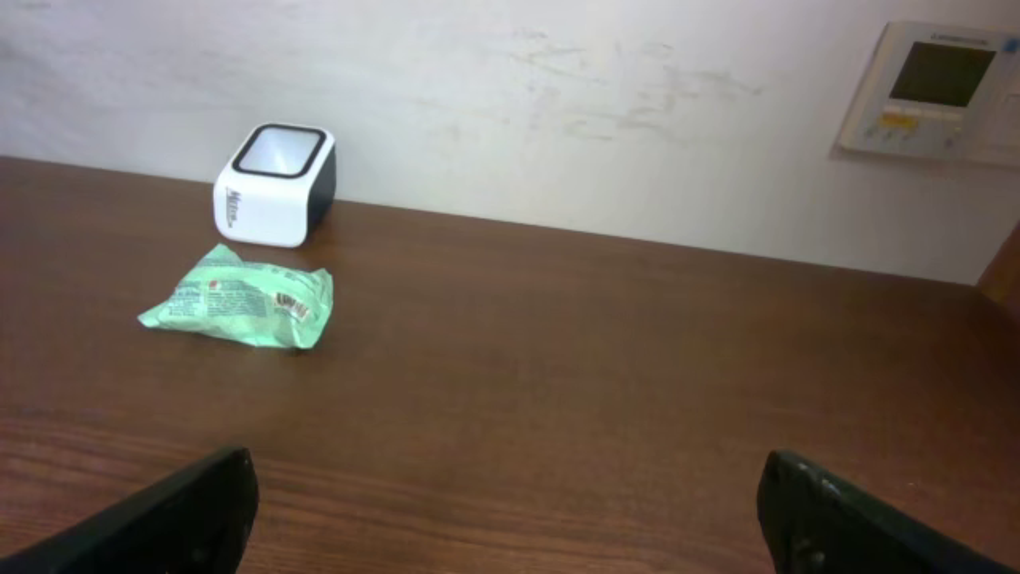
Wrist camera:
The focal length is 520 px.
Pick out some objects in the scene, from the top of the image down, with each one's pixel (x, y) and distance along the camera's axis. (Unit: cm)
1. white wall thermostat: [928, 90]; 51.3 cm
2. white wall thermostat: [281, 182]; 48.6 cm
3. green plastic packet: [227, 297]; 35.3 cm

